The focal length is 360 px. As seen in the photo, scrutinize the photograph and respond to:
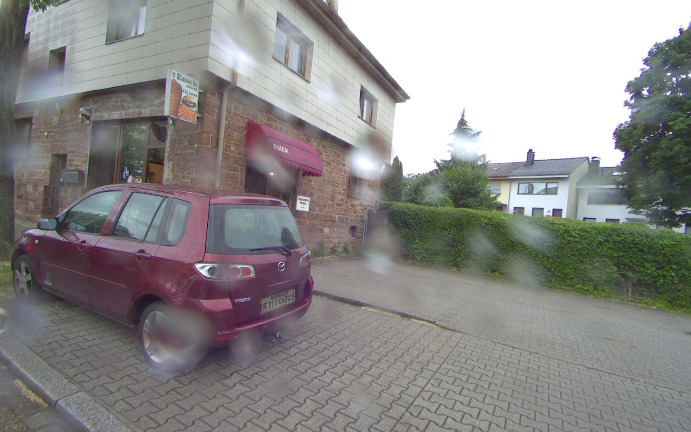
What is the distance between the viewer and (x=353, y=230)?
13818 millimetres

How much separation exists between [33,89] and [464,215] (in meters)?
14.1

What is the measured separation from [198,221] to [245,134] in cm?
596

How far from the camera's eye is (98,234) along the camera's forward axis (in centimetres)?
338

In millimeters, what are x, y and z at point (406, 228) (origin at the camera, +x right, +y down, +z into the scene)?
(2229, 108, 13253)

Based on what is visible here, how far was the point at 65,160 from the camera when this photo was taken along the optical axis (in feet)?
35.0

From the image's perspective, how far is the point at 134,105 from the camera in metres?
8.67

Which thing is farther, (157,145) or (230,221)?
(157,145)

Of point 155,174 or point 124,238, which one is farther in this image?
point 155,174

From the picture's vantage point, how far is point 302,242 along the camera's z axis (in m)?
3.73

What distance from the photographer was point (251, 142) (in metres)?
8.39

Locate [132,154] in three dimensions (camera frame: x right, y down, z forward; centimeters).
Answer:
(-562, -178, 928)

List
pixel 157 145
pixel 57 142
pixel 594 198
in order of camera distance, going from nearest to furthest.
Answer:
pixel 157 145, pixel 57 142, pixel 594 198

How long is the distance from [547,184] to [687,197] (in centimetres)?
1563

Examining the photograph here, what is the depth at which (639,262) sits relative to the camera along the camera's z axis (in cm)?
994

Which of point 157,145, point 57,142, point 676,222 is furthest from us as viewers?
point 676,222

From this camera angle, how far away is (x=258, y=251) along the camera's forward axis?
3179 millimetres

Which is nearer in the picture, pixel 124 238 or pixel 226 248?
pixel 226 248

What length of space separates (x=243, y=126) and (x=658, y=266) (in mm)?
11567

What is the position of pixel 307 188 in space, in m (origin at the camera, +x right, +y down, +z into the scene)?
(-1.20, -1.09, 10.85)

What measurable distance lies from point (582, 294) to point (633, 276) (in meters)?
1.37

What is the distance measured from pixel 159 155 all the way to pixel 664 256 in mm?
14674

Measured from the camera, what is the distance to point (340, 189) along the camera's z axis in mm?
12556
